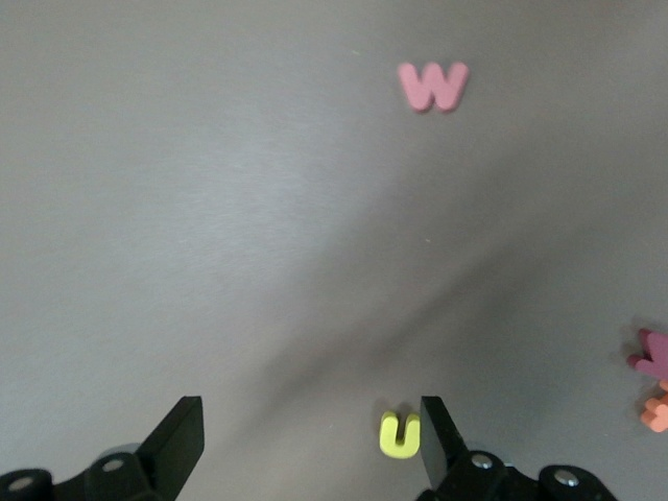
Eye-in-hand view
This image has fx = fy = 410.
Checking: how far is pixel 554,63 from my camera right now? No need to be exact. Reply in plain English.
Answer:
The distance from the camera to pixel 554,63 is 9 inches.
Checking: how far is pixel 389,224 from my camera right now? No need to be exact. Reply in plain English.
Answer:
The distance from the camera to pixel 389,224 is 9 inches.
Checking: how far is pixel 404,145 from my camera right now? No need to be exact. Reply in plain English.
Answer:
The distance from the camera to pixel 404,145 is 9 inches.
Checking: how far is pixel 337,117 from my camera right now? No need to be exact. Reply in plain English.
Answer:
The distance from the camera to pixel 337,117 is 9 inches.
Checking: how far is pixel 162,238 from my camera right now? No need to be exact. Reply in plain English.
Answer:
The distance from the camera to pixel 162,238 is 9 inches.
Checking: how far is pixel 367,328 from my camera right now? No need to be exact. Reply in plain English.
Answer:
The distance from the camera to pixel 367,328 is 9 inches.
